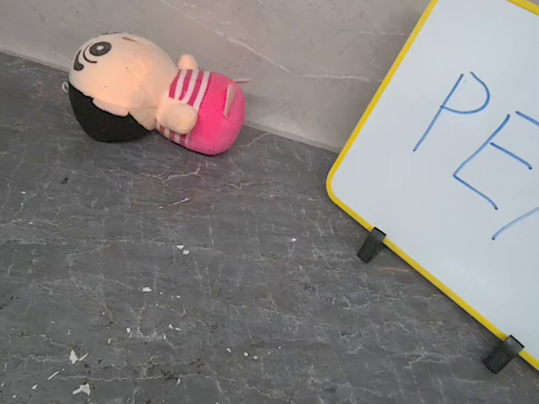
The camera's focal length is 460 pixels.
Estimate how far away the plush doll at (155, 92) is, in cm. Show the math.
Physical size ≈ 16.9 cm
Opposite edges: (68, 82), (244, 104)
Apparent size = √((244 - 68)² + (104 - 82)²) = 177 px
Depth = focal length × physical size / apparent size = 460 × 16.9 / 177 = 43.9 cm
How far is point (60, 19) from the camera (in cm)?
55.4
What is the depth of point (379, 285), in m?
0.42
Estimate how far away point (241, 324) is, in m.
0.37
